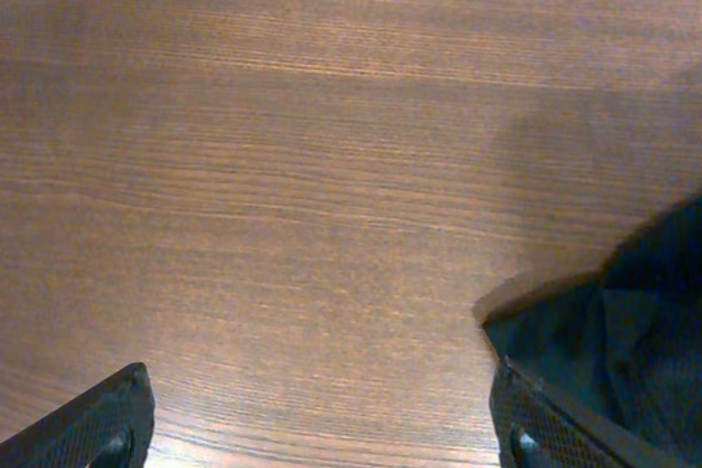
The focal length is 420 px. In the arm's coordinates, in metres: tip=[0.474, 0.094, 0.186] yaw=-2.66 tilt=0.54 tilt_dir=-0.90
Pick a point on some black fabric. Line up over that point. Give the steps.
Black fabric: pixel (628, 339)
Where the gripper would land: (354, 305)
Error right in the picture: about 0.175 m
Error up in the picture: about -0.018 m
Picture right, in the arm's axes = (cos(yaw), sin(yaw)) = (cos(-2.66), sin(-2.66)) = (-0.886, -0.463)
Picture up, in the arm's axes = (-sin(yaw), cos(yaw)) = (0.463, -0.886)
Move = error right * picture right + error up * picture up = 0.175 * (-0.886, -0.463) + (-0.018) * (0.463, -0.886) = (-0.163, -0.065) m
Target = tip + move = (0.474, 0.094) + (-0.163, -0.065) = (0.311, 0.029) m
Length of the move = sqrt((-0.163)^2 + (-0.065)^2) = 0.175 m
Lined up to begin with (within 0.02 m)? 0.175 >= 0.02, so no
